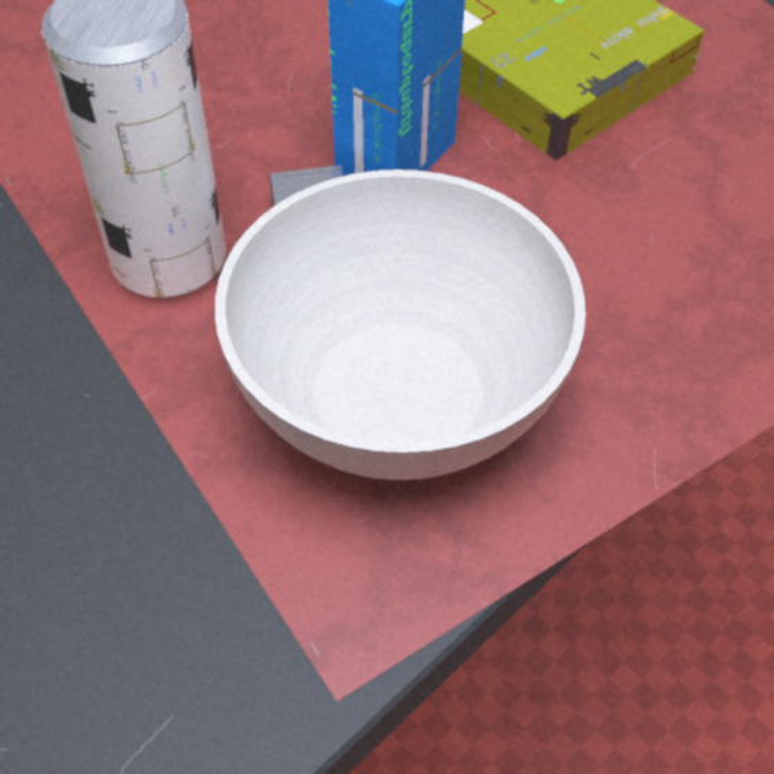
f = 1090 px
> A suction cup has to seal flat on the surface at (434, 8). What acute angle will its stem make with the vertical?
90 degrees
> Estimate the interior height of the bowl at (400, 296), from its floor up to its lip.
0.060 m
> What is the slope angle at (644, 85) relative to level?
90 degrees
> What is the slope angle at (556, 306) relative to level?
74 degrees
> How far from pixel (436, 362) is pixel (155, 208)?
0.133 m
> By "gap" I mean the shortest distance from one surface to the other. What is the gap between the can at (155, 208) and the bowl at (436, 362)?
0.034 m
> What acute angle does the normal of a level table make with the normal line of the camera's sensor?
36 degrees
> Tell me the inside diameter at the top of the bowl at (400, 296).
0.132 m
